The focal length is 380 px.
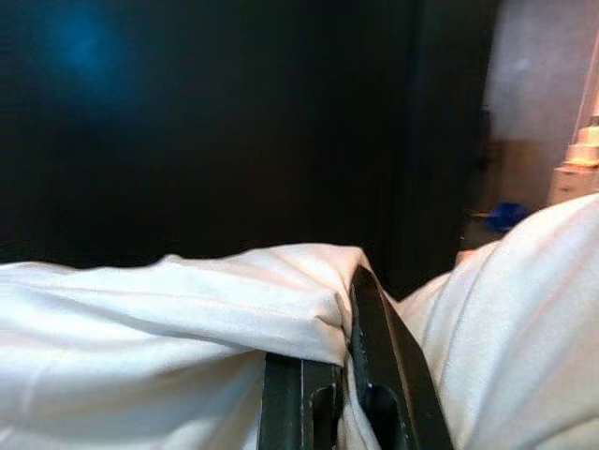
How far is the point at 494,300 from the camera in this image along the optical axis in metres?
0.080

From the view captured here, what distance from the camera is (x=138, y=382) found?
0.283 ft

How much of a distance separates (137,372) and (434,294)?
7.6 centimetres

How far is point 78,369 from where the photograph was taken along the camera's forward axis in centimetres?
9.0

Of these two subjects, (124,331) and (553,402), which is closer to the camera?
(553,402)

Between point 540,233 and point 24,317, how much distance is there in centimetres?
13.0

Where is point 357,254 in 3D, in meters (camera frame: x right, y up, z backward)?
(0.017, -0.010, -0.113)

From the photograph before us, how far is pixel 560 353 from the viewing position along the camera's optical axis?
6.6 cm

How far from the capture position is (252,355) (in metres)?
0.083

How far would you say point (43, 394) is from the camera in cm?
9.2

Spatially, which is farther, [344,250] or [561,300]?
[344,250]

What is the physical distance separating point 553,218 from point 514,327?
28 mm

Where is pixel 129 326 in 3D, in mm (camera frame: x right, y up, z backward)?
(-40, -25, -89)

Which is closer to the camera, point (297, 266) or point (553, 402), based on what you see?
point (553, 402)

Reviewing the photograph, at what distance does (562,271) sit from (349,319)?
43 mm

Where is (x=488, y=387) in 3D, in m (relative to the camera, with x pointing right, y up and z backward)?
(0.035, -0.031, -0.071)

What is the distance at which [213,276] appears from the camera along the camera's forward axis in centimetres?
9.4

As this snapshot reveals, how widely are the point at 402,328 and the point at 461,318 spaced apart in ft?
0.044

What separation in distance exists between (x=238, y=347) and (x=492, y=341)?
52 mm

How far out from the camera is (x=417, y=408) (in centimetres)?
6.6

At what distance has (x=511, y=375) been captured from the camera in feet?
0.229
